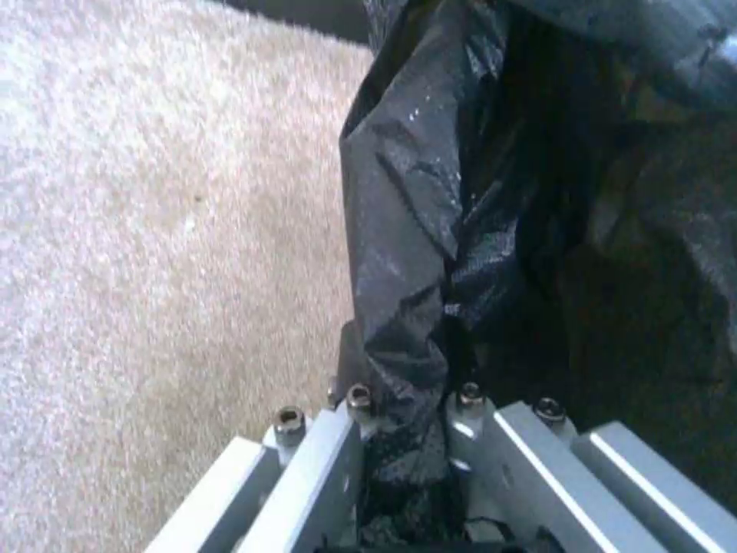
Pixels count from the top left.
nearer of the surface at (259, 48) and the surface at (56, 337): the surface at (56, 337)
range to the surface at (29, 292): 12.4 inches
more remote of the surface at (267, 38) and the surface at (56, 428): the surface at (267, 38)
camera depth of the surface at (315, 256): 15.4 inches
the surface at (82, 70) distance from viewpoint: 15.1 inches
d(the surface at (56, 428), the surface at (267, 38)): 14.4 inches
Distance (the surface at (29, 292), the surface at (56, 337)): 1.5 inches
